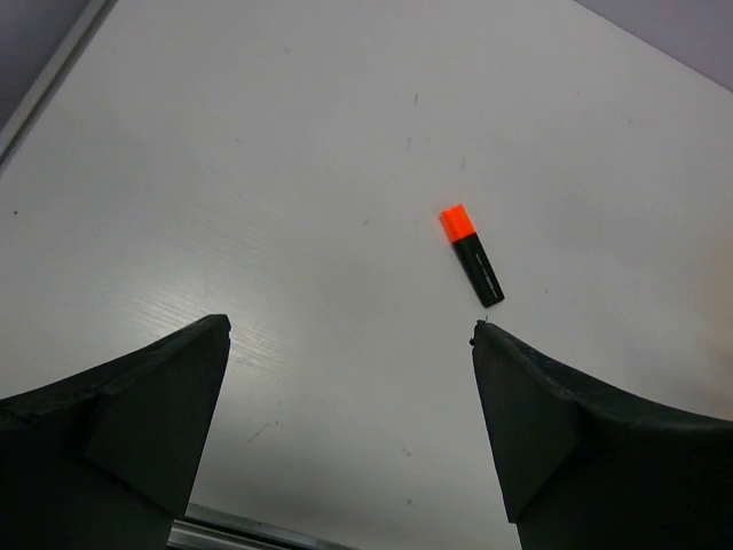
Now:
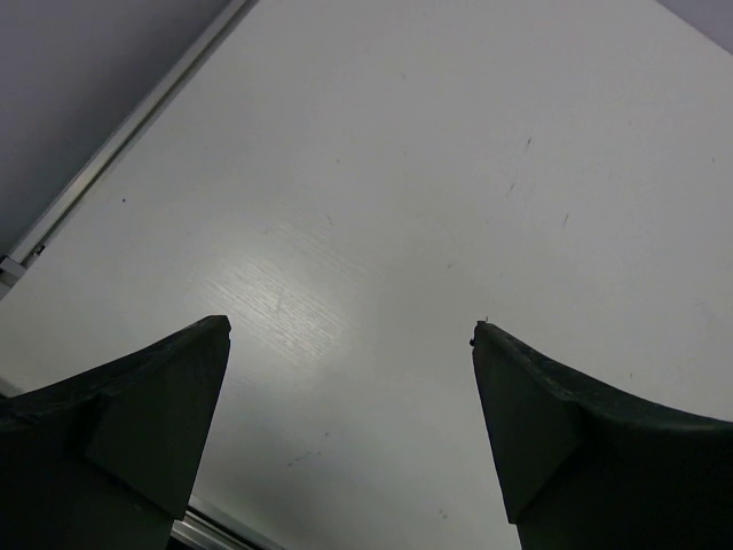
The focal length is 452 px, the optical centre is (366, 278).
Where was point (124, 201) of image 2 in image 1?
[16, 213]
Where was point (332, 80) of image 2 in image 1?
[216, 63]
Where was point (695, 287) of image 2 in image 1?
[584, 204]
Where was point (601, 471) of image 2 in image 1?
on the gripper
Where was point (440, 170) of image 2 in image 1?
[339, 134]
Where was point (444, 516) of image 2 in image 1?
[408, 453]
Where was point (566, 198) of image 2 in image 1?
[460, 144]
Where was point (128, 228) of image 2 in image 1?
[28, 240]
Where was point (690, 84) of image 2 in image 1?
[545, 29]
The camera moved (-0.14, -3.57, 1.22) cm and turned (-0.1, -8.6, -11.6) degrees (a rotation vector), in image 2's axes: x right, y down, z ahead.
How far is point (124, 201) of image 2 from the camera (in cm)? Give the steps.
Match in image 1: (16, 213)
Lens distortion: small
Corrected for the turn = (16, 213) rotated by (0.1, 8.6, 11.6) degrees = (131, 162)
Parallax in y = 162 - 201 = -39 px
Pixels from centre = 162 - 278 = -116 px
Depth = (focal length * move down - pixels from centre * move ahead) / parallax = (452 * (-3.57) - (-116) * 1.22) / (-39) = (-1613.64 - (-141.52)) / (-39) = -1472.12 / (-39) = 37.7 cm
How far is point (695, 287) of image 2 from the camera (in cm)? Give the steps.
Match in image 1: (584, 204)
Lens distortion: small
Corrected for the turn = (584, 204) rotated by (0.1, 8.6, 11.6) degrees = (687, 253)
Parallax in y = 253 - 287 = -34 px
Pixels from centre = 253 - 278 = -25 px
Depth = (focal length * move down - pixels from centre * move ahead) / parallax = (452 * (-3.57) - (-25) * 1.22) / (-34) = (-1613.64 - (-30.5)) / (-34) = -1583.14 / (-34) = 46.6 cm
